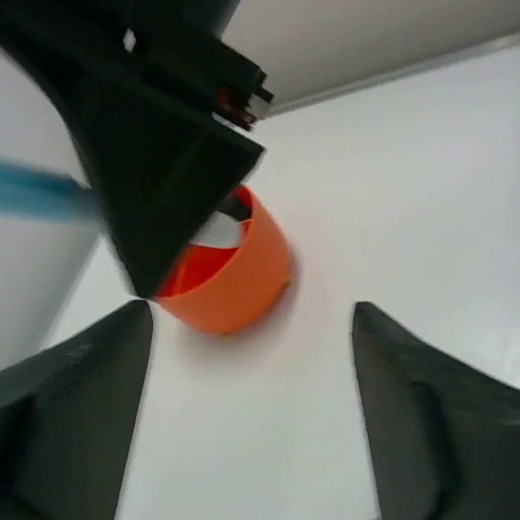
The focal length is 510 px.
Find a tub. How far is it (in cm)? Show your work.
Pixel: (233, 274)
Edges: (189, 325), (276, 222)
Size in pixels = √((276 − 189)² + (325 − 222)²) = 135 px
True size ≈ 13.4 cm
Depth = focal length × true size ÷ size in pixels = 510 × 13.4 ÷ 135 = 50.6 cm
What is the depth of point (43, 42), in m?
0.143
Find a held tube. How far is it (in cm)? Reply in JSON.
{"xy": [4, 185], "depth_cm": 17.3}
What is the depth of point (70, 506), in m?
0.092
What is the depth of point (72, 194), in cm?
18.5
